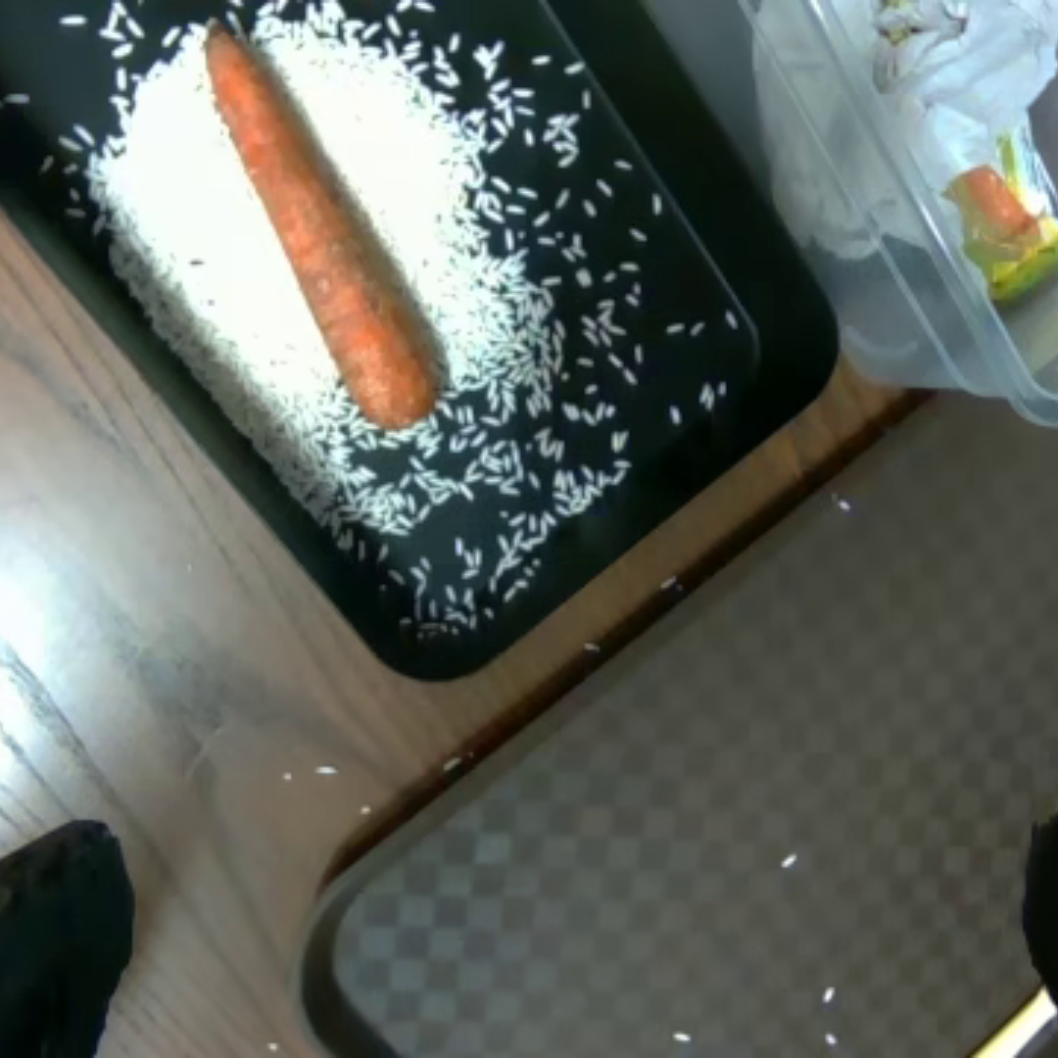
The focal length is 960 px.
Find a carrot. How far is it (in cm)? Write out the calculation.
Position in the image: (374, 333)
Endpoints: (280, 240), (348, 204)
Span in the image = sqrt((348 - 280)**2 + (240 - 204)**2) = 77 px
Actual span ~ 2.3 cm
Depth = focal length * actual span / span in the image = 960 * 2.3 / 77 = 28.7 cm
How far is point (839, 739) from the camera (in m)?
0.381
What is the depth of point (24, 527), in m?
0.300
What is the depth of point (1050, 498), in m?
0.394
